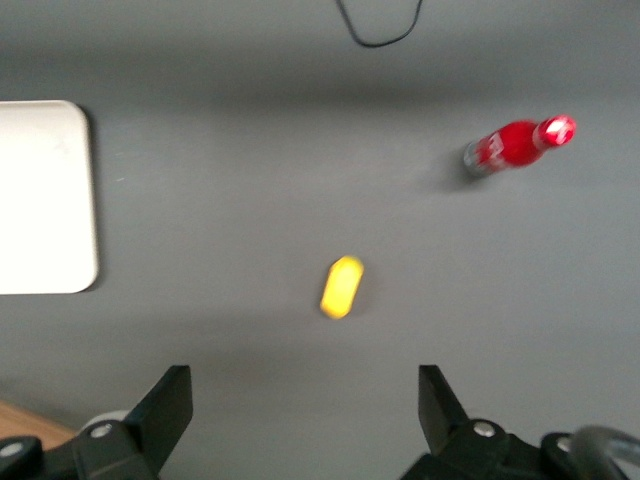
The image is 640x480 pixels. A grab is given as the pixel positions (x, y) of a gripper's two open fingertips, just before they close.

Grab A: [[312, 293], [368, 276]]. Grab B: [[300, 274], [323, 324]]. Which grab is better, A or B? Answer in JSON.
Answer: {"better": "A", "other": "slips"}

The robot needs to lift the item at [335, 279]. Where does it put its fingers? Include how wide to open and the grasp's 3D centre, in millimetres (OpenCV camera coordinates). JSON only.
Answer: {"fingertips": [[320, 278], [360, 291]], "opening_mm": 58, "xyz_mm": [22, 62, 533]}

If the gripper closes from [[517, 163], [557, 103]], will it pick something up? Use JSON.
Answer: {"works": true}

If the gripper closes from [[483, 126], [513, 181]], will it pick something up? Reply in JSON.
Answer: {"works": false, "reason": "misses"}

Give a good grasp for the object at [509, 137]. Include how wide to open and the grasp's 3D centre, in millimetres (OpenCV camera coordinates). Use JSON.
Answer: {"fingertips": [[526, 114], [540, 163]], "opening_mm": 50, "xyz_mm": [208, -101, 381]}

